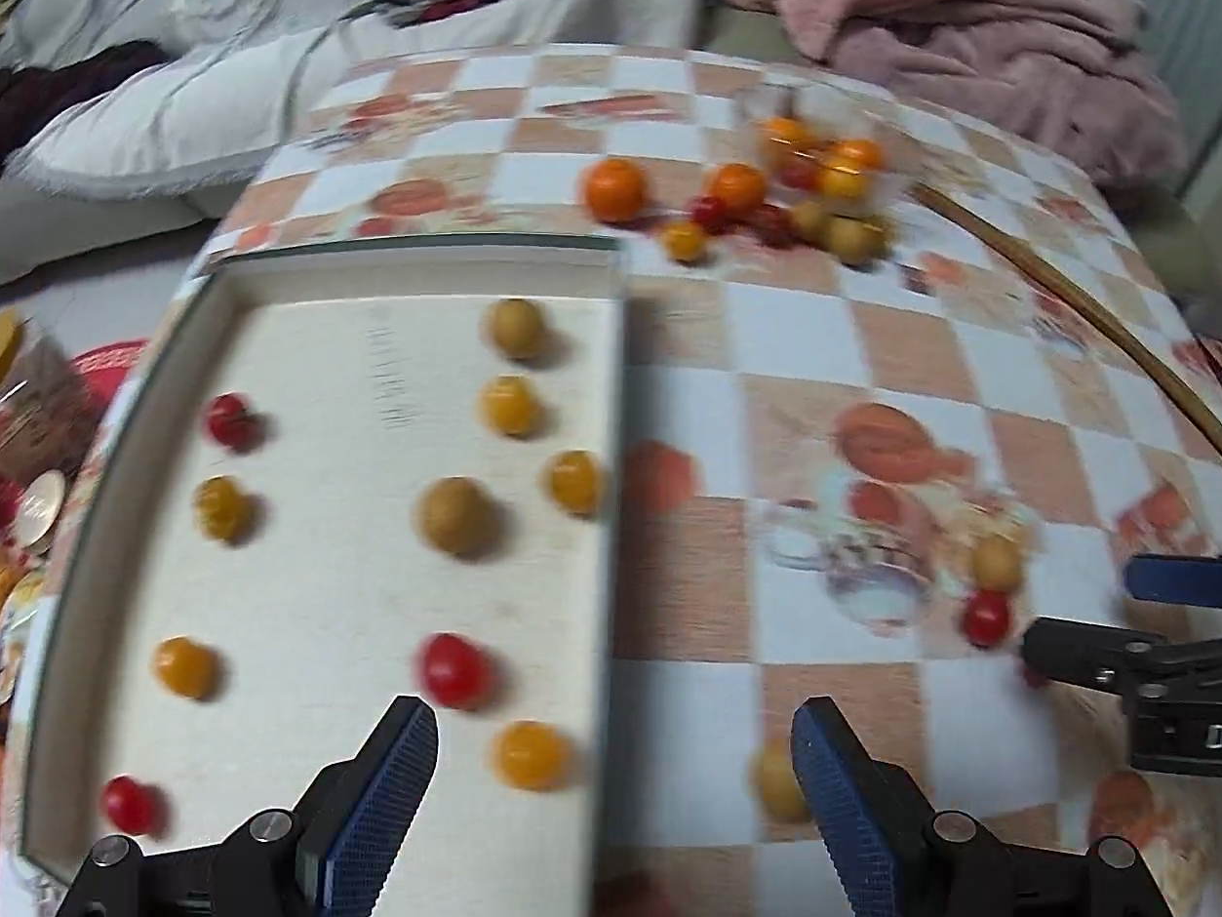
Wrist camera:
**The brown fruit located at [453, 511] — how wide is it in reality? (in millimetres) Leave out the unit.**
25

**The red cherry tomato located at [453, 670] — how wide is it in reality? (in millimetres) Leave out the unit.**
22

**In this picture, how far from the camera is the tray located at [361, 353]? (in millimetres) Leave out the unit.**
244

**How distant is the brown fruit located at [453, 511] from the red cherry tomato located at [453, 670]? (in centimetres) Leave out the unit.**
5.1

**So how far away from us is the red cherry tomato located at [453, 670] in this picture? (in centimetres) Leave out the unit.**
17.0

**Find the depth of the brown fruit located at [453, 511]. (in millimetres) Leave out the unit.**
188

